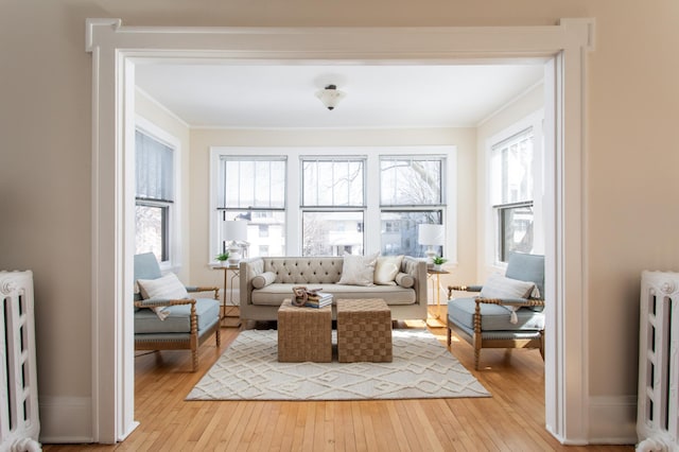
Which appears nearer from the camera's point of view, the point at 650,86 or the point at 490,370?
the point at 650,86

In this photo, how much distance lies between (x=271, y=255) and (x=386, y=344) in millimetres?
3033

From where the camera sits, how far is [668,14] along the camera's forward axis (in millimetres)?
2244

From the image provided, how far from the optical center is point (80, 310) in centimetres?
223

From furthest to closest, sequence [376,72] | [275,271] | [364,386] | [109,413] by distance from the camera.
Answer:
[275,271] > [376,72] > [364,386] > [109,413]

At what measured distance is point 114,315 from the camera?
220 cm

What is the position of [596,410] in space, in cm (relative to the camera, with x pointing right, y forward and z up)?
(149, 222, -107)

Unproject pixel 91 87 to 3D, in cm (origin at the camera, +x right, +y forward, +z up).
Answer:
(-144, 223, 81)

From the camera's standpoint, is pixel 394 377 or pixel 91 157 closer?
pixel 91 157

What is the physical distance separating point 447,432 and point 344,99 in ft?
12.2

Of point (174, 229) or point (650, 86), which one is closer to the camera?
point (650, 86)

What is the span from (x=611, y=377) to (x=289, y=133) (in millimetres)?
4981

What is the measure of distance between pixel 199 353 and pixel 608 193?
3.63 metres

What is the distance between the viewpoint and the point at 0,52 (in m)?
2.23

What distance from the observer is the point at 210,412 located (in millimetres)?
2566

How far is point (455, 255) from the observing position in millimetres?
5859

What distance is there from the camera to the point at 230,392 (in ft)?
9.37

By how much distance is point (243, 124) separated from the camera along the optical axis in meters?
5.79

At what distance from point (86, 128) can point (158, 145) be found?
3016mm

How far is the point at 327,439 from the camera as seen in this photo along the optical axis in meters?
2.22

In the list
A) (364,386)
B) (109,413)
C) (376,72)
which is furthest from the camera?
(376,72)

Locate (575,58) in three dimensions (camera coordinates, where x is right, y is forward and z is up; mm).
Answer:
(1370, 2219, 969)

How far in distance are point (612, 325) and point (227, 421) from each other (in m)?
2.41
